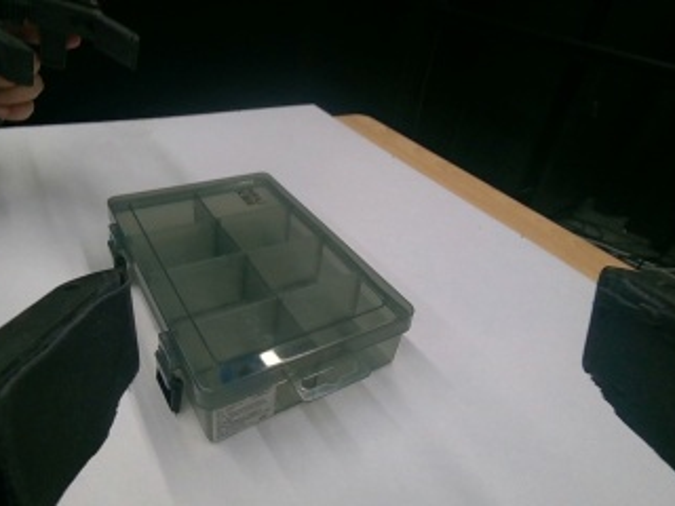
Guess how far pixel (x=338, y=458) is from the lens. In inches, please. 9.5 inches
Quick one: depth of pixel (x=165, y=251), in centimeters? 32.2 centimeters
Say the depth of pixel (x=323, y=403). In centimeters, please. 26.6 centimeters
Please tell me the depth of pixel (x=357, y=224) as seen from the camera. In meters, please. 0.436 meters
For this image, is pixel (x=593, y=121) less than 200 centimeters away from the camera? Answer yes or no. yes
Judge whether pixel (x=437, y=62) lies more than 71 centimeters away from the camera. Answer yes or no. yes
